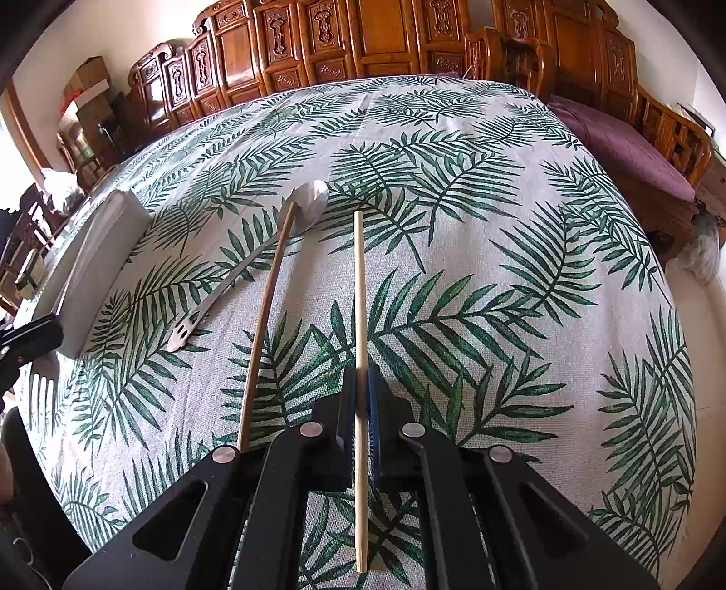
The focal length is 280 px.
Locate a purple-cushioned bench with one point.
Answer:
[635,145]

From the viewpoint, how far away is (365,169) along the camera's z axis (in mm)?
232

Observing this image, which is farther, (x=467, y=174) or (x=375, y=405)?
(x=467, y=174)

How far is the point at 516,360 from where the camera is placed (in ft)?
0.405

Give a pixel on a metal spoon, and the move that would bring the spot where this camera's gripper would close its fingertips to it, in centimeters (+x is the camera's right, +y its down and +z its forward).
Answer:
(308, 205), offset (-4.0, -11.1, 6.6)

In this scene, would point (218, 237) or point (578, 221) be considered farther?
point (218, 237)

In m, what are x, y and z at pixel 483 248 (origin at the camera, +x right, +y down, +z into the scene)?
(0.078, -0.037, 0.164)

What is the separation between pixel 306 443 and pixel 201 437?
95 millimetres

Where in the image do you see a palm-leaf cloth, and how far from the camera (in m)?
[499,272], 0.151 m

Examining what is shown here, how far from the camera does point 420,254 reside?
0.168 metres

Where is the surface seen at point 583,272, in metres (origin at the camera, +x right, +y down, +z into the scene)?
(0.148, -0.023, 0.142)

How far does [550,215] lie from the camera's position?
0.171 meters

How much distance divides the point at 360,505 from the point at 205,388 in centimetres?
10.7

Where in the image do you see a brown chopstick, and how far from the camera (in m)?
[263,313], 0.157 m

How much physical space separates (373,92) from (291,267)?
405mm

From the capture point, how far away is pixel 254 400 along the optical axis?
133 millimetres

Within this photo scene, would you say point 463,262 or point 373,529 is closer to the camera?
point 373,529

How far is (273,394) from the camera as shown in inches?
5.27

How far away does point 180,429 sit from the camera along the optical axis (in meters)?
0.128

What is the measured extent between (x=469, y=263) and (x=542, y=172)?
0.153 meters

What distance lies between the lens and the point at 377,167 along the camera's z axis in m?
0.230

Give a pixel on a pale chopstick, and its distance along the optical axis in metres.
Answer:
[360,295], 0.149 metres
